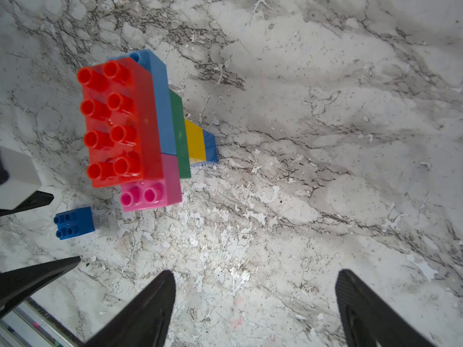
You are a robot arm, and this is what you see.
To protect a centred gripper from the blue base brick @ 74,221, on which side should a bumper pad go, right or left?
A. left B. right
A. left
To line the pink brick @ 145,194 up vertically with the blue base brick @ 74,221 in the picture, must the pink brick @ 145,194 slide to the right?
A. yes B. no
B. no
With the gripper at the image centre, which of its sides is more likely to bump the pink brick @ 145,194, left or right?
A. right B. left
B. left
